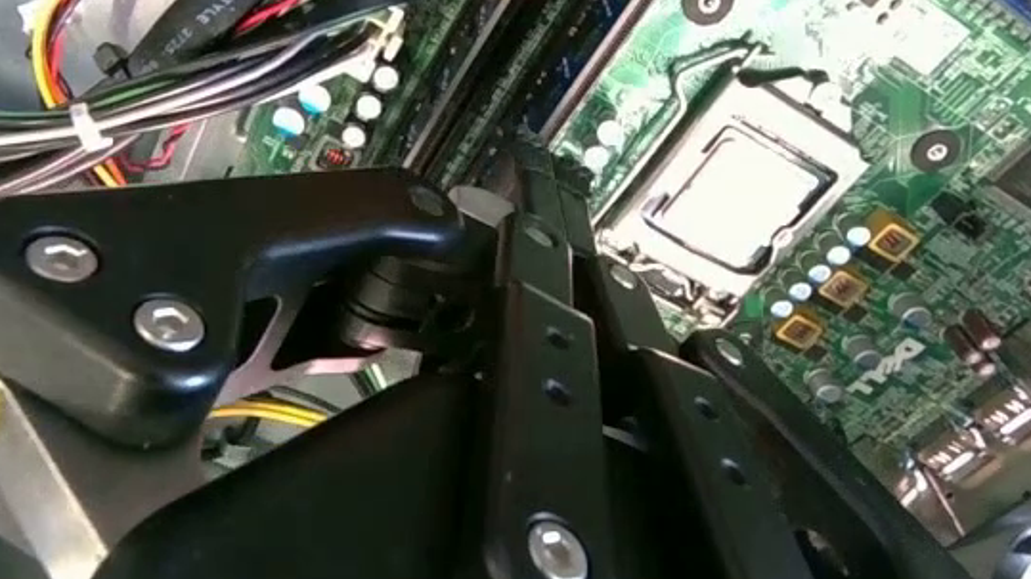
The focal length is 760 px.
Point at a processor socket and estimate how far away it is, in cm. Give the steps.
Position in the image: (737, 184)
Edges: (658, 262), (811, 110)
Size in pixels = sqrt((811 - 658)^2 + (262 - 110)^2) = 216 px
True size: about 5.5 cm
Depth = focal length * true size / size in pixels = 760 * 5.5 / 216 = 19.4 cm
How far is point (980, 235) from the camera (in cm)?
19.4
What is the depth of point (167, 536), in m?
0.057
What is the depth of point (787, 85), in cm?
18.2
